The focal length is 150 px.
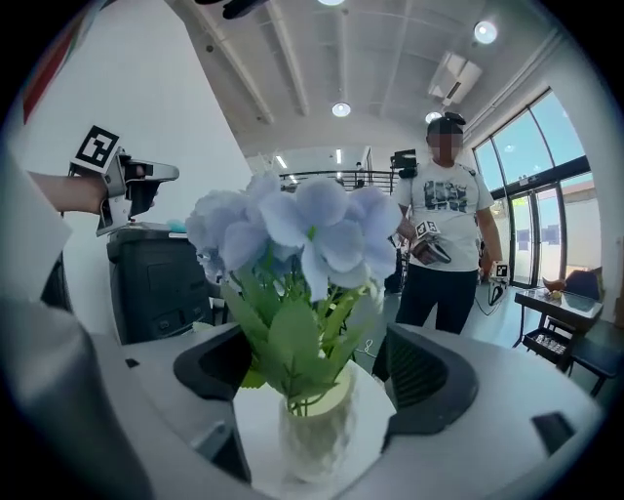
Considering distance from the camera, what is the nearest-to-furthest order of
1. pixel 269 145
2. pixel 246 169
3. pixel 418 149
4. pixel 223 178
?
pixel 223 178, pixel 246 169, pixel 418 149, pixel 269 145

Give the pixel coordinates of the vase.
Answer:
(317, 434)

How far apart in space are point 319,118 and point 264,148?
8.247ft

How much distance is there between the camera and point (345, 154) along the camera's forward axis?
5678mm

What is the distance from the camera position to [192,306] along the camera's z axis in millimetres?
736

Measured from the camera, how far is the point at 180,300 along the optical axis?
64.9cm

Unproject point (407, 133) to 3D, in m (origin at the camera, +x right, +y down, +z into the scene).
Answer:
(3.508, -4.460, 4.111)

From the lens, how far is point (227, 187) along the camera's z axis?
1.859 metres

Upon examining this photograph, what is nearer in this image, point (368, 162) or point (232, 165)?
point (232, 165)

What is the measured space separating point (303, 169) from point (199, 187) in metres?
6.243

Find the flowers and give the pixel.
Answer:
(292, 229)

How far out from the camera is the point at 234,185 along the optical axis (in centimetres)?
202.5

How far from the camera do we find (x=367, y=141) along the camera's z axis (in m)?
4.580

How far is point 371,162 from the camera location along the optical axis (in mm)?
4829

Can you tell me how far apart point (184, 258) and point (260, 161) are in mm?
6695

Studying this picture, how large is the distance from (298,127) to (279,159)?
1.726 meters

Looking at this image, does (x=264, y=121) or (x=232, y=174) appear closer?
(x=232, y=174)

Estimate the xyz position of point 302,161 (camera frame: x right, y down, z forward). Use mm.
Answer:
(-495, -4223, 6264)

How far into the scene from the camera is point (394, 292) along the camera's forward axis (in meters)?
2.982
